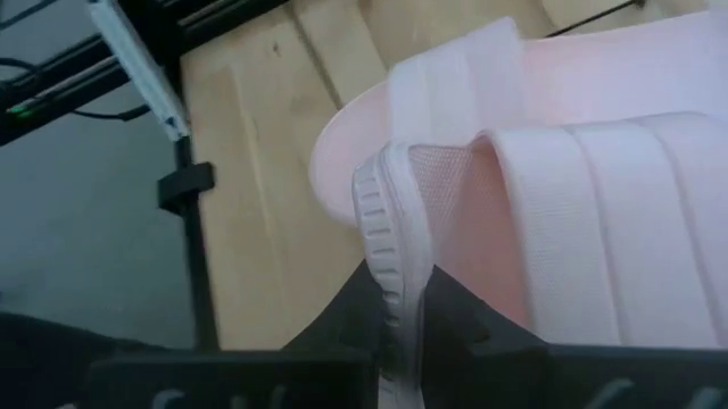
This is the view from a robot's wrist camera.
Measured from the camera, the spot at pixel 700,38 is 7in away.
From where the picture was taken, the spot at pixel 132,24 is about 14in away.
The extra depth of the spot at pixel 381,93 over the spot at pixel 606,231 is 4in.
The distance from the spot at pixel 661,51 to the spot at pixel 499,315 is 7in.
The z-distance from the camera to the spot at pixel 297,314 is 11in.
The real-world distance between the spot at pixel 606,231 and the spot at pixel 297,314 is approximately 8in.
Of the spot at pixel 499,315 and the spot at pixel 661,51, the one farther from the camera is the spot at pixel 661,51.
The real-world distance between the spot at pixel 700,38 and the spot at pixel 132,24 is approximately 17in.
